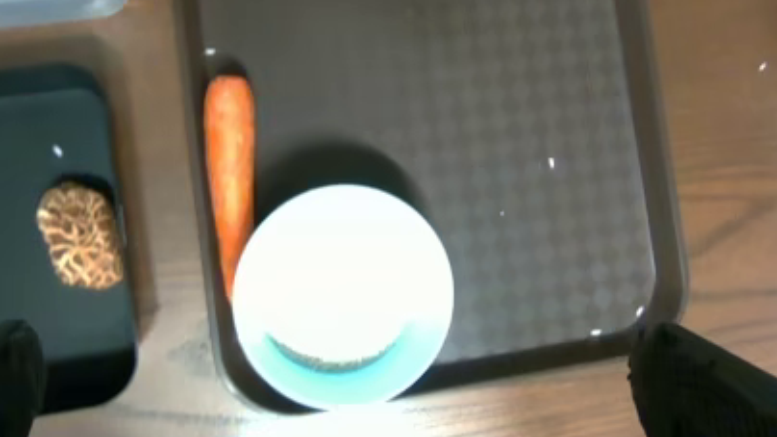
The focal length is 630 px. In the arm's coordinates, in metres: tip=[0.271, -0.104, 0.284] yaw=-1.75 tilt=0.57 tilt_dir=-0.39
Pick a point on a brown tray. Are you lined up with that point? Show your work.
Brown tray: at (429, 27)
Where the gripper would land: (277, 238)
Offset right in the picture ≈ 0.096 m
Offset up in the picture ≈ 0.133 m
Picture right, in the arm's axes = (cos(yaw), sin(yaw)) = (cos(-1.75), sin(-1.75)) = (-0.178, -0.984)
Picture up, in the arm's axes = (-sin(yaw), cos(yaw)) = (0.984, -0.178)
Move = offset right × picture right + offset up × picture up = 0.096 × (-0.178, -0.984) + 0.133 × (0.984, -0.178) = (0.114, -0.118) m
Goal = tip + move = (0.271, -0.104) + (0.114, -0.118) = (0.385, -0.222) m
Length of the move = √(0.114² + (-0.118)²) = 0.164 m
Lined up (within 0.02 m)? 0.164 ≥ 0.02, so no
